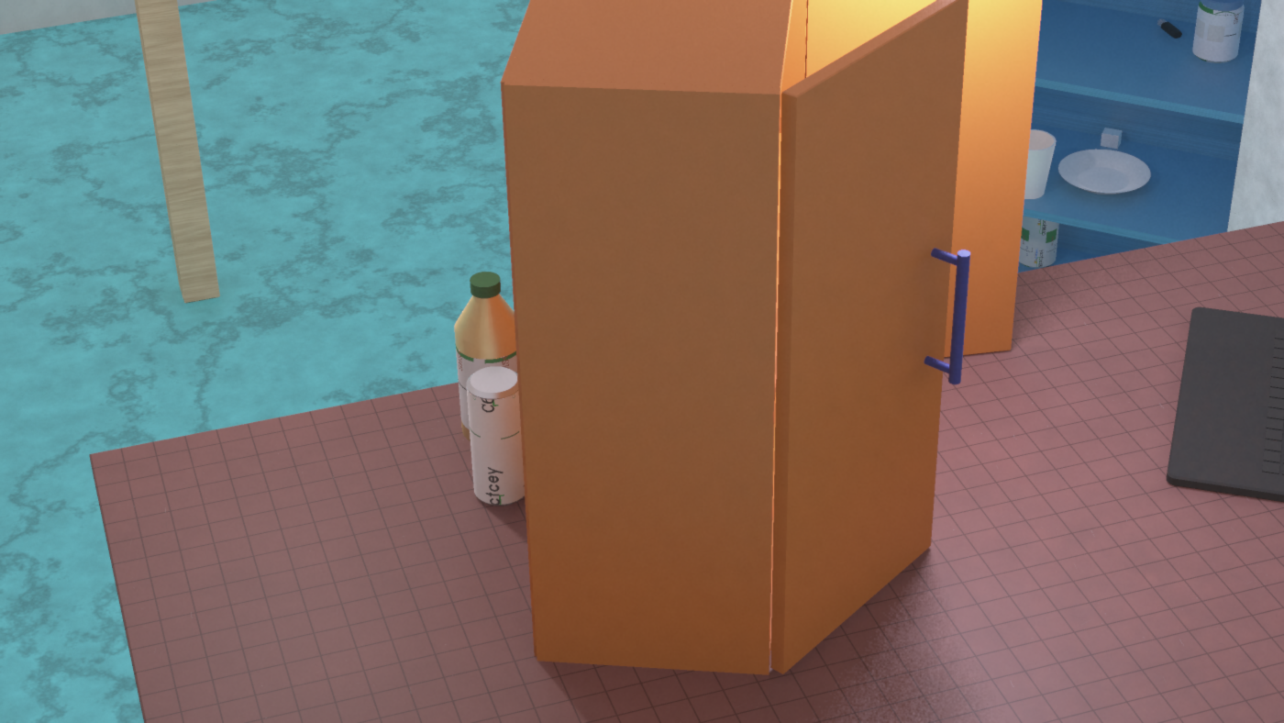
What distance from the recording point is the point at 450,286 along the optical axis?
398.8 cm

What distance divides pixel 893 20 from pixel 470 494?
0.618 metres

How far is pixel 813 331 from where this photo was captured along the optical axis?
1774mm

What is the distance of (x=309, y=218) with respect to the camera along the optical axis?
4201mm

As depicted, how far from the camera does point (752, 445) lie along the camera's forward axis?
1.814 m

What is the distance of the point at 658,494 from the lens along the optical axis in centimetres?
185.2

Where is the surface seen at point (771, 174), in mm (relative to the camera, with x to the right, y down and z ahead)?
(98, -141, 1673)

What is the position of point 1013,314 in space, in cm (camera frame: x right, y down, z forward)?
(39.4, -5.0, 234.4)

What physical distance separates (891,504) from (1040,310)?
1.723 feet

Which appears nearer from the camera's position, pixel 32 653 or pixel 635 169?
pixel 635 169

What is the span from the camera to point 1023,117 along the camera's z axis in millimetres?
2213

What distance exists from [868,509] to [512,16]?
10.338 feet

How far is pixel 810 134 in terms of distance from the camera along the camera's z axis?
5.465 feet

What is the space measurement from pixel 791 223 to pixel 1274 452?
2.422 feet

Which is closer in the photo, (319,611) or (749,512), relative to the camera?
(749,512)

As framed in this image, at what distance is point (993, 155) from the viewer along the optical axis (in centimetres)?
223.2

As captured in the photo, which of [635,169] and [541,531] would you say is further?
[541,531]
